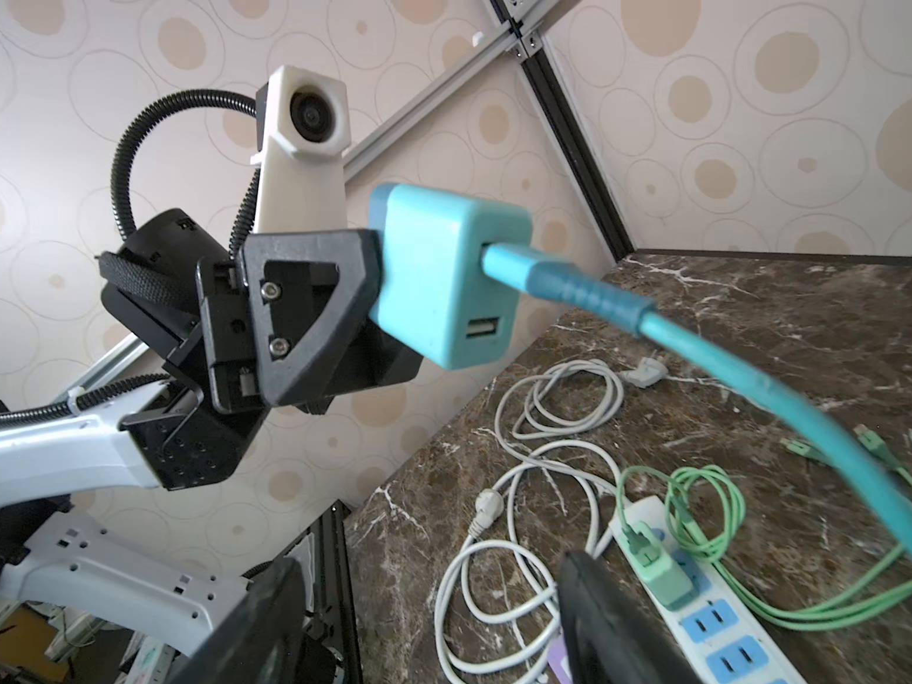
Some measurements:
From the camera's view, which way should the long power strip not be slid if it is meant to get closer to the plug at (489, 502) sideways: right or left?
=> right
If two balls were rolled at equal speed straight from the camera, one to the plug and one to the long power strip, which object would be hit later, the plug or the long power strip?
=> the plug
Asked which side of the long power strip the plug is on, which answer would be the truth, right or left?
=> left
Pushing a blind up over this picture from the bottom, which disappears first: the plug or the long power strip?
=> the long power strip
